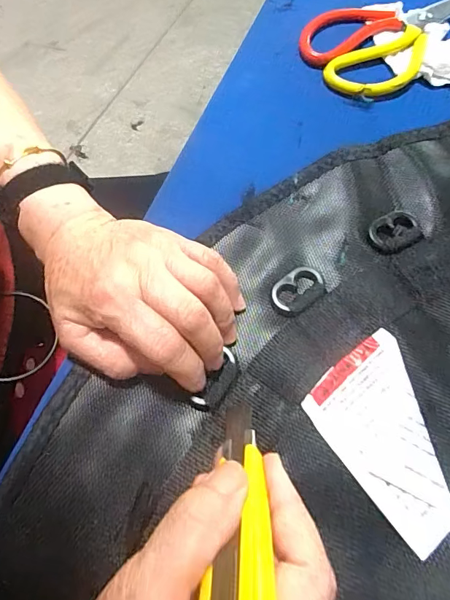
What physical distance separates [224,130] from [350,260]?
0.152m

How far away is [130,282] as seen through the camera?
9.69 inches

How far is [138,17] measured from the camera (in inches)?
53.00

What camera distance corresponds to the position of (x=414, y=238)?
0.318 metres

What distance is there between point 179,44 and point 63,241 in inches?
52.48

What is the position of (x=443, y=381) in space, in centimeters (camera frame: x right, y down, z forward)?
(13.4, 4.4, 29.7)

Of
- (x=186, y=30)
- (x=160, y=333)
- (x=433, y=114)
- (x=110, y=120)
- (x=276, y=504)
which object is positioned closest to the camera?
(x=276, y=504)

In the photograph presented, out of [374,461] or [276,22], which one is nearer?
[374,461]

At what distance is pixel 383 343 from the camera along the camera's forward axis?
29.6 cm

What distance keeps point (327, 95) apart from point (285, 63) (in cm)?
5.4

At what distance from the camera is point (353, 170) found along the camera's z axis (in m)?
0.331

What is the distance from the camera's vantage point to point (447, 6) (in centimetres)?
38.9

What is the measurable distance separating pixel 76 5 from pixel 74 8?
0.73 inches

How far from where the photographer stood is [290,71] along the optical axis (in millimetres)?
367

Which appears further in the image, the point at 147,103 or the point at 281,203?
the point at 147,103

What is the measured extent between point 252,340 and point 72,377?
0.120 m

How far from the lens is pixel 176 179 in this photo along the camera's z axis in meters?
0.328

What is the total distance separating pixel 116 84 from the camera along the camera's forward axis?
125.3 cm

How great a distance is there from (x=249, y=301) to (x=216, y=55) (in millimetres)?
1282

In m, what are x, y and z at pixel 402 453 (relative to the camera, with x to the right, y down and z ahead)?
(0.097, 0.080, 0.277)

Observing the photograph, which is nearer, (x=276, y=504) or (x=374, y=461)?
(x=276, y=504)

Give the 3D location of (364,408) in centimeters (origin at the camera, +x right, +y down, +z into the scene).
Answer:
(8.3, 6.0, 29.0)

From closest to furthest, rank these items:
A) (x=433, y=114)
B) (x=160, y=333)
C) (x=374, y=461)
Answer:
(x=160, y=333) → (x=374, y=461) → (x=433, y=114)
